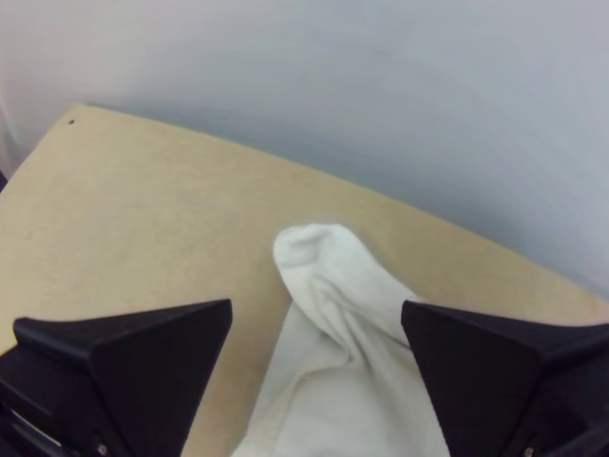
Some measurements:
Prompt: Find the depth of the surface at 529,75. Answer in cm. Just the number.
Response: 12.8

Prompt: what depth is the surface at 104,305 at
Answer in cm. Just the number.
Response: 13.7

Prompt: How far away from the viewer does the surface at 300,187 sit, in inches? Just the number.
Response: 7.8

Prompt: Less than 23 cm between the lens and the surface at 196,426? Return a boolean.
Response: True

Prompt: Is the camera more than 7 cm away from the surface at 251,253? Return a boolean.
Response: True

